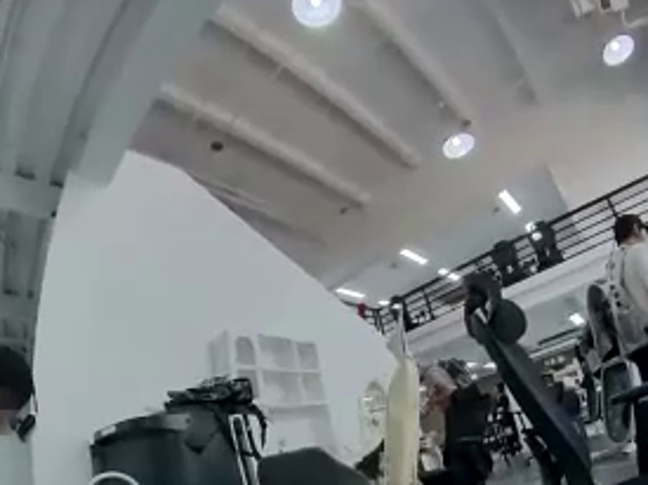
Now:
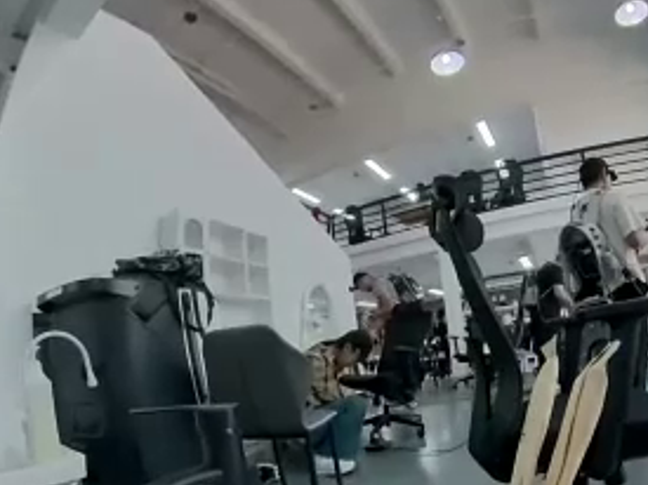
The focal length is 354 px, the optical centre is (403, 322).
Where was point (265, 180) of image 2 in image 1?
[306, 287]
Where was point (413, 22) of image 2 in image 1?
[419, 114]
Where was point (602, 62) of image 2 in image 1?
[603, 106]
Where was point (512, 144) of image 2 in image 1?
[538, 206]
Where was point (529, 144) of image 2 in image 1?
[554, 203]
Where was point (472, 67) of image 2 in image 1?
[482, 143]
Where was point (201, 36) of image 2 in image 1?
[230, 162]
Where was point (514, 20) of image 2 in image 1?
[511, 88]
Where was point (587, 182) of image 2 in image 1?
[618, 235]
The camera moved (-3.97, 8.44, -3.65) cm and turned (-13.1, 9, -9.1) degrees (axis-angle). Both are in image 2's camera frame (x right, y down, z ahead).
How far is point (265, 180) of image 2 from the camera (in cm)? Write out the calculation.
Same point in image 1: (306, 287)
Lens distortion: too large to triangulate
Depth ≈ 352.0 cm
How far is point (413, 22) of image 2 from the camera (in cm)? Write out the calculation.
Same point in image 1: (419, 114)
Lens distortion: too large to triangulate
Depth ≈ 481.5 cm
